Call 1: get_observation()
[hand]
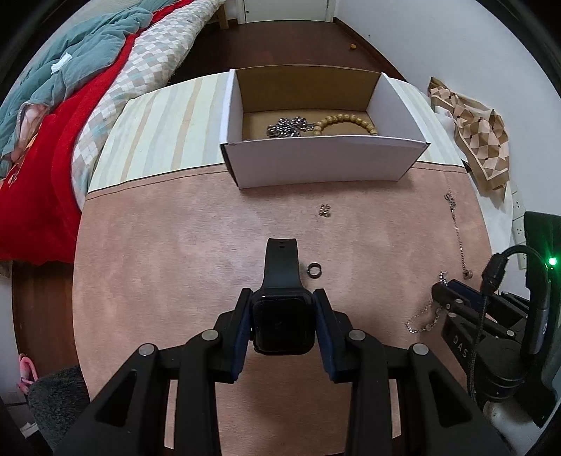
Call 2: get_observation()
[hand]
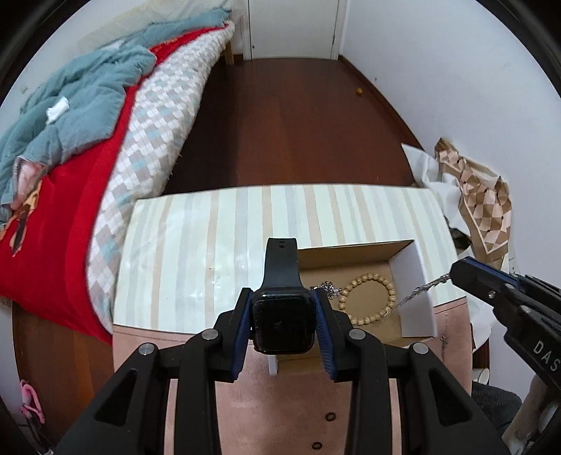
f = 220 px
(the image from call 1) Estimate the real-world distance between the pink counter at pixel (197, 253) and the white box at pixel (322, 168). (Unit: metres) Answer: approximately 0.142 meters
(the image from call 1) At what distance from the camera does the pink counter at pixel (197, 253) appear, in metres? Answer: approximately 0.192 meters
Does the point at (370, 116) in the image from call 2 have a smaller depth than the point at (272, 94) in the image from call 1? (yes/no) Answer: no
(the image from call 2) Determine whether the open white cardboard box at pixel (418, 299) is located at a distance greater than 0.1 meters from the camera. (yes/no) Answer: yes
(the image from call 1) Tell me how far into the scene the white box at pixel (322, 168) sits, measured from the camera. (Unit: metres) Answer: approximately 0.188 meters
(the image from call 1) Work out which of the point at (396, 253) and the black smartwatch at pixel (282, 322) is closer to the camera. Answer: the black smartwatch at pixel (282, 322)
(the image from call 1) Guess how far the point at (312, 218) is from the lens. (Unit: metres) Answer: approximately 0.202 meters
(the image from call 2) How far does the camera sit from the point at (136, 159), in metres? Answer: approximately 0.333 meters
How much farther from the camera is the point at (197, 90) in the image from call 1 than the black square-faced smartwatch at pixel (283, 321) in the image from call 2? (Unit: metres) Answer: 0.159 meters
